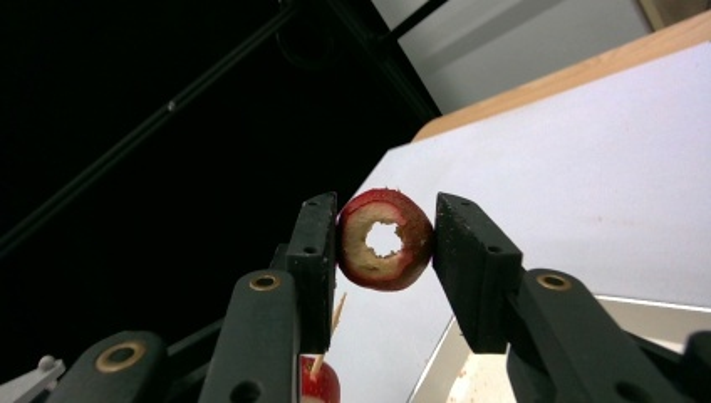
Question: Let me know whether the spot at 409,298 is farther from the camera than 600 millimetres.
Answer: no

Question: Please give distance of the spot at 436,313 from the spot at 409,298. In mm, please. A rough figure will do. Write numbers in words.
Answer: thirty-six millimetres

Question: I want to know how far the spot at 586,138 is from the camera. In mm, please. A rough figure will do. Write numbers in words.
Answer: two hundred eighty-five millimetres

